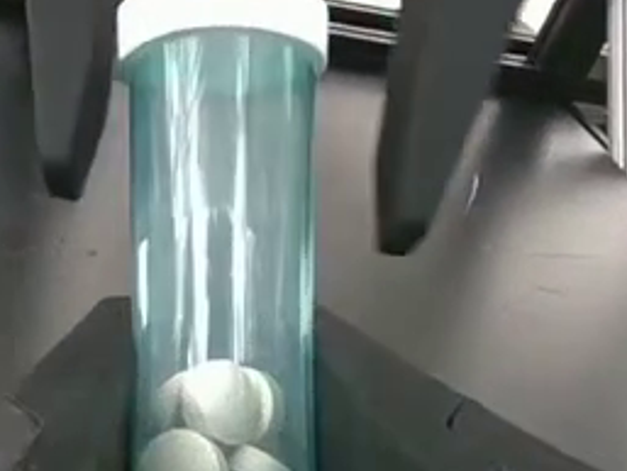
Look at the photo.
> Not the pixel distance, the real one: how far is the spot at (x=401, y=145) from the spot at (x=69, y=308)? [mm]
My estimate is 234 millimetres.
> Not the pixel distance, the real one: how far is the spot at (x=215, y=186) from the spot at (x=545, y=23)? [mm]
My estimate is 574 millimetres.
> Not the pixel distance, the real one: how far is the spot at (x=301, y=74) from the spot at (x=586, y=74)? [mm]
My estimate is 563 millimetres.
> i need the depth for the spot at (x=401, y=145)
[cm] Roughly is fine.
About 10 centimetres from the camera.
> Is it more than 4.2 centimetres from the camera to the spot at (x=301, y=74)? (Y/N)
Y
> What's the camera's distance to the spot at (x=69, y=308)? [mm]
301 millimetres.
